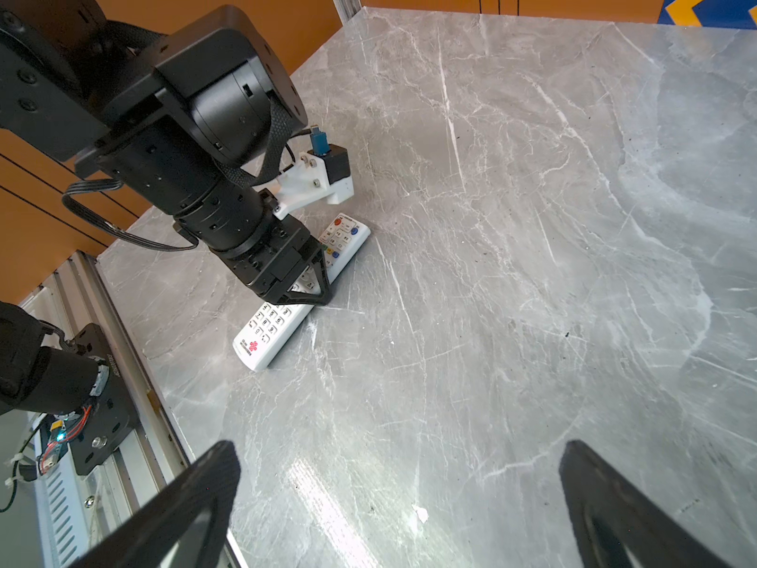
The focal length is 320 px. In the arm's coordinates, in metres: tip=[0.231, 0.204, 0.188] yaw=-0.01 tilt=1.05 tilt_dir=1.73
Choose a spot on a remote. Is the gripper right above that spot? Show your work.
Remote: at (261, 338)
Where the gripper would land: (470, 474)
Offset right in the image ≈ -0.197 m
Offset up in the image ≈ 0.117 m
Image right, in the arm's axes = (cos(yaw), sin(yaw)) = (cos(-0.01), sin(-0.01)) = (1.000, -0.010)
Image up, in the arm's axes = (-sin(yaw), cos(yaw)) = (0.010, 1.000)
Move = offset right × image right + offset up × image up = -0.197 × (1.000, -0.010) + 0.117 × (0.010, 1.000) = (-0.196, 0.119) m
Target = tip + move = (0.231, 0.204) + (-0.196, 0.119) = (0.035, 0.323) m
Distance to move = √((-0.196)² + 0.119²) = 0.229 m
Lined up (within 0.02 m)? 0.229 ≥ 0.02, so no
